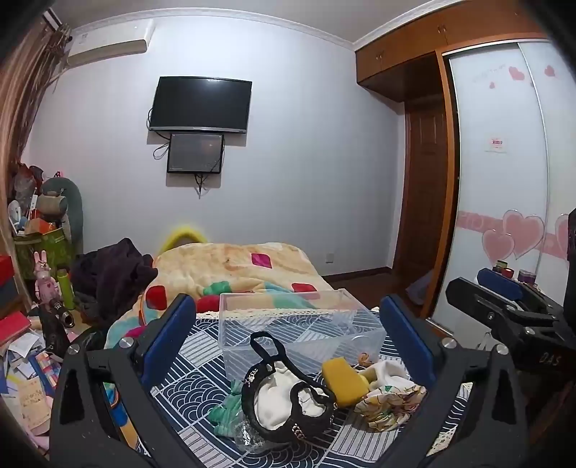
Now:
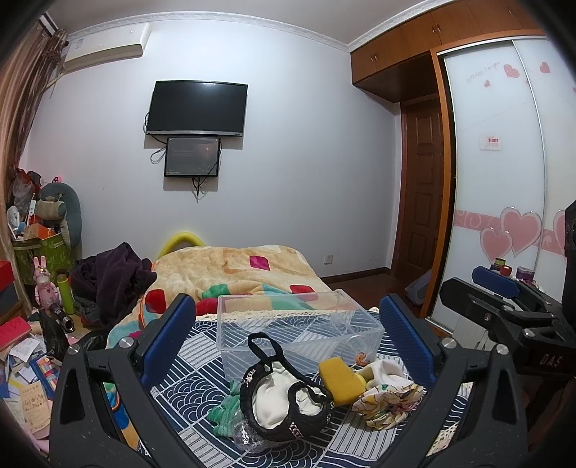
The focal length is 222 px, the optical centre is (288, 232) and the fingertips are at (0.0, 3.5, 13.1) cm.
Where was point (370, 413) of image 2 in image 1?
[373, 414]
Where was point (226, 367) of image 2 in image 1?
[227, 365]
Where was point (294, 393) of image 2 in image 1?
[296, 394]
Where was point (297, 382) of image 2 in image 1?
[299, 382]
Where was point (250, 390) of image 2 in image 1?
[251, 390]
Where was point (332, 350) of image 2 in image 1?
[335, 350]
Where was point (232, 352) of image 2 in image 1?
[233, 351]
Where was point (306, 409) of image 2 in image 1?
[309, 410]
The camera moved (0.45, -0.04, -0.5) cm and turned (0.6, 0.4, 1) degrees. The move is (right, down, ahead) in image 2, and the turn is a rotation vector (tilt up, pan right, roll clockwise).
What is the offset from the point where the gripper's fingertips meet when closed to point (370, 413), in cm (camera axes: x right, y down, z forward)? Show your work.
Same point in image 1: (373, 414)
Lens distortion: too large to triangulate
Depth by eye ≈ 18.0 cm
Right of the camera ≈ 9.6 cm
Down from the camera ≈ 21.0 cm
From the fingertips = (right, down, depth) - fingertips = (9.6, 21.0, 18.0) - (0.0, 3.5, 13.1) = (9.6, 17.5, 4.9) cm
Between the fingers? no
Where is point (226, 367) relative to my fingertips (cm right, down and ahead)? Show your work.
Same point in image 1: (227, 365)
Lens distortion: too large to triangulate
Depth by eye ≈ 25.3 cm
Right of the camera ≈ -8.4 cm
Down from the camera ≈ 18.2 cm
From the fingertips = (right, down, depth) - fingertips = (-8.4, 18.2, 25.3) - (0.0, 3.5, 13.1) = (-8.4, 14.7, 12.2) cm
Between the fingers? no
